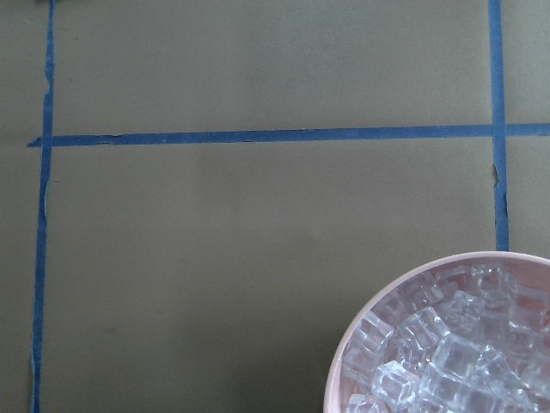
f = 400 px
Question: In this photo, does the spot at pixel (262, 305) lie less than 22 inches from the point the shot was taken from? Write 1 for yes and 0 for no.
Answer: 1

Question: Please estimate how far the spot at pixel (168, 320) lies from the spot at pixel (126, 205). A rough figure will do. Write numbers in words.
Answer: four inches

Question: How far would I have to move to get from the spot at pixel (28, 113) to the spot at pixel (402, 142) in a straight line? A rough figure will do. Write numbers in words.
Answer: fourteen inches

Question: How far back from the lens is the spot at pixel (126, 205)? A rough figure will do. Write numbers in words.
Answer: fourteen inches

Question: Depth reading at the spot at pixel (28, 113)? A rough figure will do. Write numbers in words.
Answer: fifteen inches

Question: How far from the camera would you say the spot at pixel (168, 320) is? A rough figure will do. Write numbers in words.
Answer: fourteen inches

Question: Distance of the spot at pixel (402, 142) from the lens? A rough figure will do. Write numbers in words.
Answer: thirteen inches

